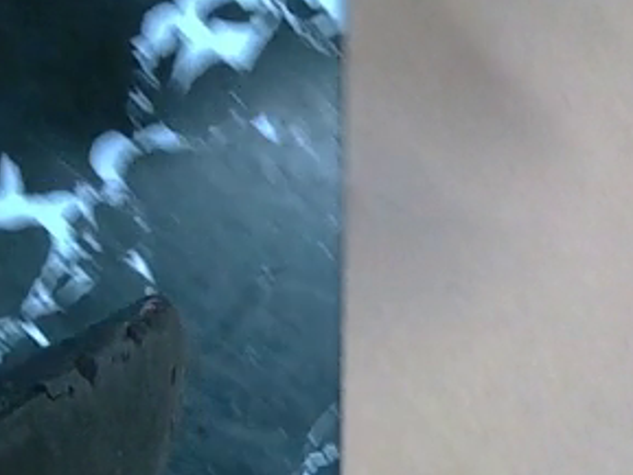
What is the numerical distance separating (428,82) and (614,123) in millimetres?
41

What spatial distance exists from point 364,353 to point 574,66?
0.255 feet

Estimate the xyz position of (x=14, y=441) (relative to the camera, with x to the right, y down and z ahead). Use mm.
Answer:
(-30, 20, 102)

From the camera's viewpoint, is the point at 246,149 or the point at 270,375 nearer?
the point at 246,149

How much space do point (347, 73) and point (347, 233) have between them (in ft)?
0.113

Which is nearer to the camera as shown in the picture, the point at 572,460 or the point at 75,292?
the point at 75,292

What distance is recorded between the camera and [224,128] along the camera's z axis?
0.598ft

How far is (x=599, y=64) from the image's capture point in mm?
180

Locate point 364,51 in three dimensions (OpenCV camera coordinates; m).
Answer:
(0.009, -0.035, 0.176)

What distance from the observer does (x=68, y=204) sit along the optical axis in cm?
18.8

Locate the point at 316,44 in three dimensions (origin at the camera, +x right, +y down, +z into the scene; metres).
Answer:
(0.001, -0.035, 0.175)

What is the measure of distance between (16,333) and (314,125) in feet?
0.242

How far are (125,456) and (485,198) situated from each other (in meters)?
0.094

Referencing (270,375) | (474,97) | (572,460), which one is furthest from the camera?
(572,460)

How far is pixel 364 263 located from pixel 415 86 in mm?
40

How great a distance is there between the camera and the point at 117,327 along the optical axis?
0.136 meters

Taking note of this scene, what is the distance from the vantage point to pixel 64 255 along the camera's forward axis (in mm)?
194

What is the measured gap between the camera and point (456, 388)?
0.219 m

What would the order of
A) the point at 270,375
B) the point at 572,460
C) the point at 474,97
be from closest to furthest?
1. the point at 474,97
2. the point at 270,375
3. the point at 572,460

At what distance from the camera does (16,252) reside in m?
0.193

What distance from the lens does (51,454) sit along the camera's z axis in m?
0.110

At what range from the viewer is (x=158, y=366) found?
145mm
